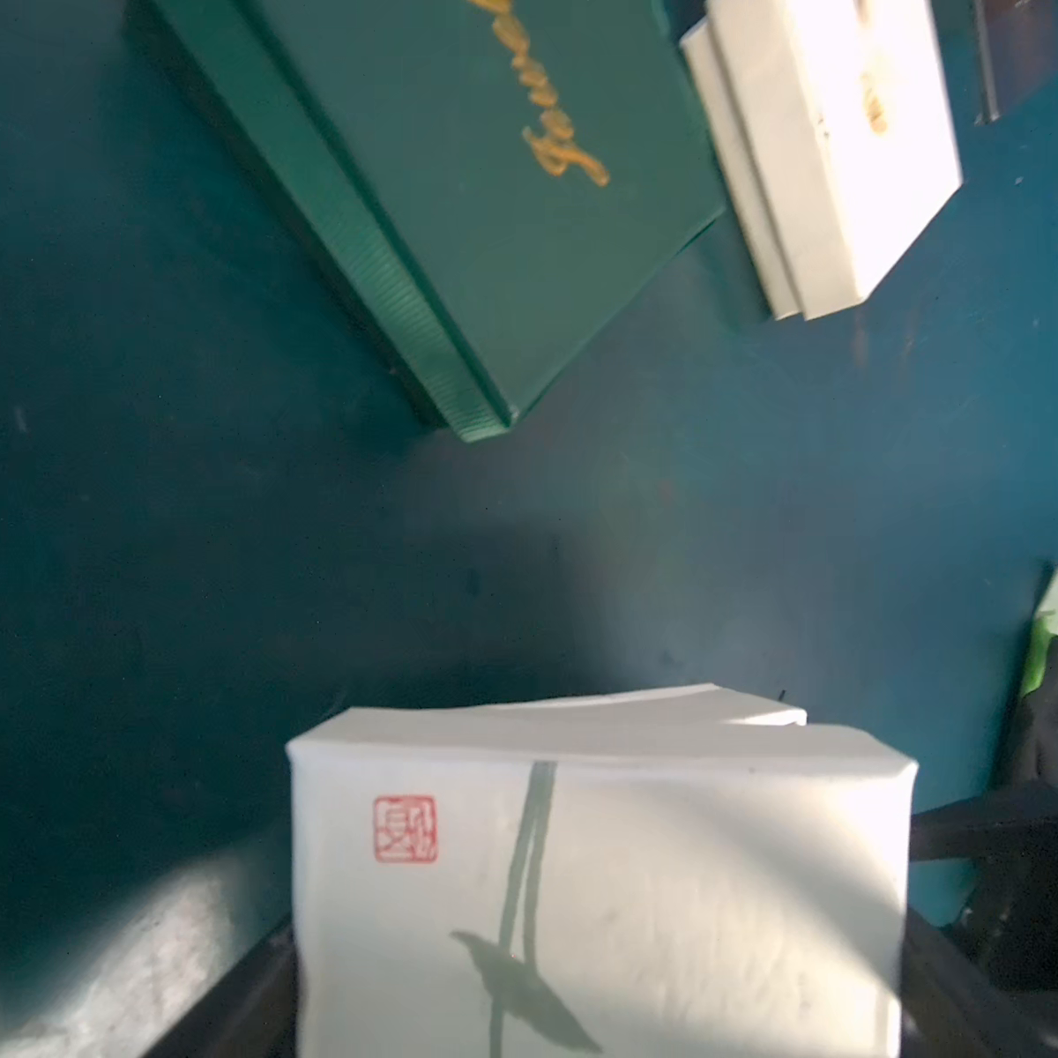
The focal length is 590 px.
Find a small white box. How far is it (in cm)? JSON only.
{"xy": [680, 865], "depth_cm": 7.4}
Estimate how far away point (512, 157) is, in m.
0.104
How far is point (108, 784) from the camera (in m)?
0.101
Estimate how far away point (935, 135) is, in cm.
20.3
